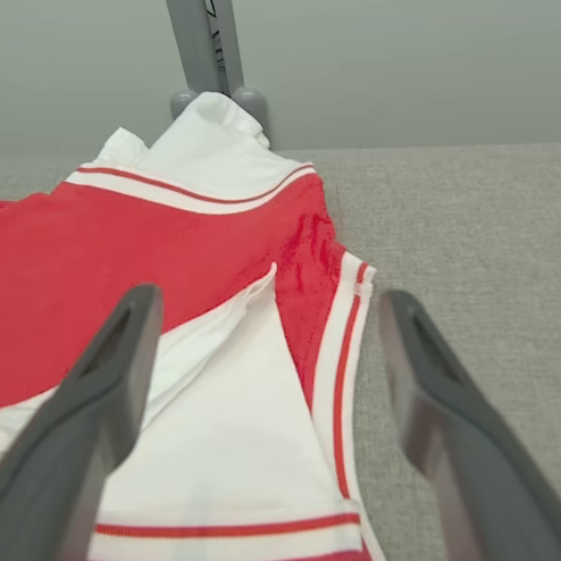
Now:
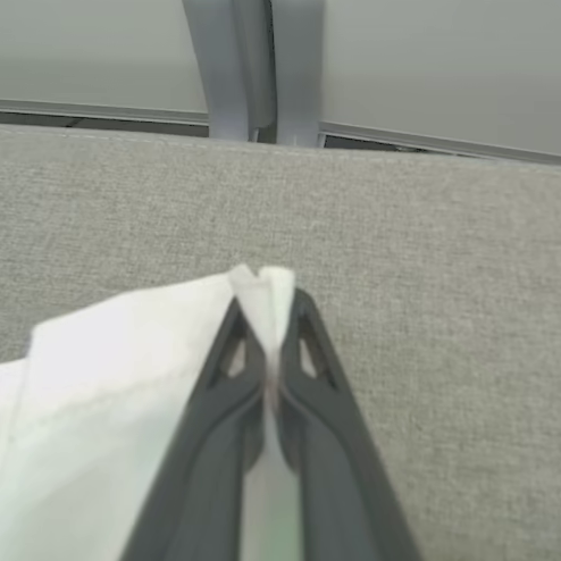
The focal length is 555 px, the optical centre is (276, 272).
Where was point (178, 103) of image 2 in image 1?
hidden
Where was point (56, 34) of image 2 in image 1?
[88, 144]
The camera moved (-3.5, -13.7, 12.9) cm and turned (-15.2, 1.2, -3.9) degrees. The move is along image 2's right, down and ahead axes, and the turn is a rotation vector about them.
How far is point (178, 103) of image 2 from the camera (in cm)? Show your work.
Same point in image 1: hidden, so can't triangulate
Estimated depth ≈ 53.3 cm
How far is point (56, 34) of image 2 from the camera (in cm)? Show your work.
Same point in image 1: (88, 144)
Lens distortion: small
With the camera's turn undone = (88, 144) rotated by (15.2, -1.2, 3.9) degrees = (69, -42)
Disparity in y = -42 - 34 = -76 px
Pixels from centre = -42 - 272 = -314 px
Depth = (focal length * move down - pixels from centre * move ahead) / disparity = (555 * (-13.7) - (-314) * 12.9) / (-76) = (-7603.5 - (-4050.6)) / (-76) = -3552.9 / (-76) = 46.7 cm
